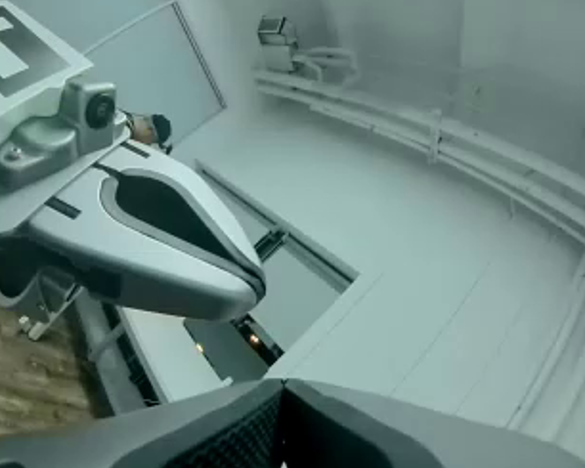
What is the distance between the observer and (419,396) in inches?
51.34

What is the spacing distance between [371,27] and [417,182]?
1.510m

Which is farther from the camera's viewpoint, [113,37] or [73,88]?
[113,37]

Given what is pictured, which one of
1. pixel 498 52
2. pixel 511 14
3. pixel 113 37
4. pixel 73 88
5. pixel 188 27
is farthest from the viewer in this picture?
pixel 188 27

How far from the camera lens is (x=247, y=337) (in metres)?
1.901

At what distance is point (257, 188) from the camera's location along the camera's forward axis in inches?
96.14

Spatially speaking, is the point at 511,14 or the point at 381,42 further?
the point at 381,42

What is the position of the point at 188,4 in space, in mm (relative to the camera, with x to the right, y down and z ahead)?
(-927, -2078, 2116)

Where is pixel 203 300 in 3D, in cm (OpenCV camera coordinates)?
(-4.0, 3.0, 12.3)

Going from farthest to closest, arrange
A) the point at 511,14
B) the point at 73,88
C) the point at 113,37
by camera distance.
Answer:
the point at 113,37
the point at 511,14
the point at 73,88

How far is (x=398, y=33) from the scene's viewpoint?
6.949 feet

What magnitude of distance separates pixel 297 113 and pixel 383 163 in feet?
3.940

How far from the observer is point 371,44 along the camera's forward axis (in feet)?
7.704

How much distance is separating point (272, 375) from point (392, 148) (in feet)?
6.392

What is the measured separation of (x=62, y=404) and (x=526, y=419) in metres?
2.479

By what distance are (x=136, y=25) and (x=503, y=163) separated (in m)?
3.011

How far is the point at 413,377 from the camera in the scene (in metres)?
1.364

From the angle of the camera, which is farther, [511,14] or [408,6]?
[408,6]

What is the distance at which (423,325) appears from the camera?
4.906 ft

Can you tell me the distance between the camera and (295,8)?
255.0cm

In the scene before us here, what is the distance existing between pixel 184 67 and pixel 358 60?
1664mm

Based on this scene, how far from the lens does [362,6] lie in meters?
2.173

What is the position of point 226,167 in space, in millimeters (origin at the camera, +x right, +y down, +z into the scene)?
(-642, -655, 2737)
